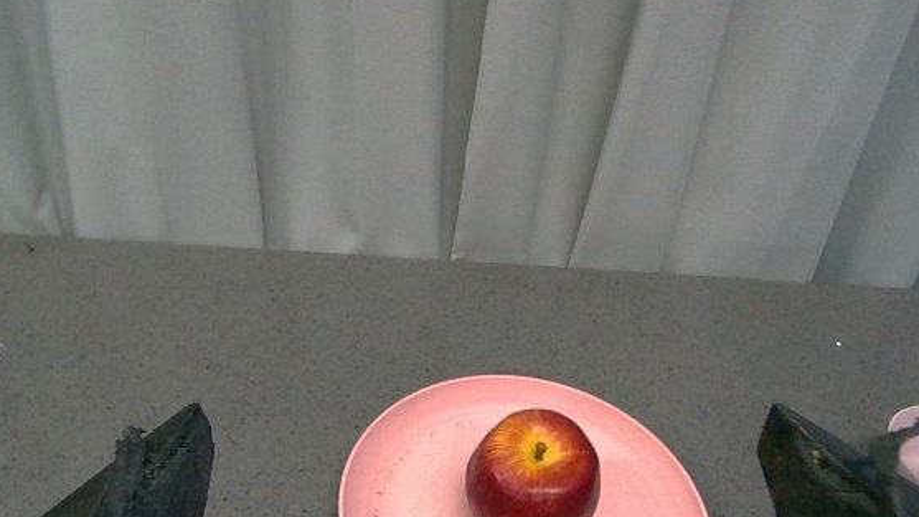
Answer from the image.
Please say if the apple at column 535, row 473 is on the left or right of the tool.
right
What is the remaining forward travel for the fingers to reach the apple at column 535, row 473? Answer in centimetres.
approximately 19 cm
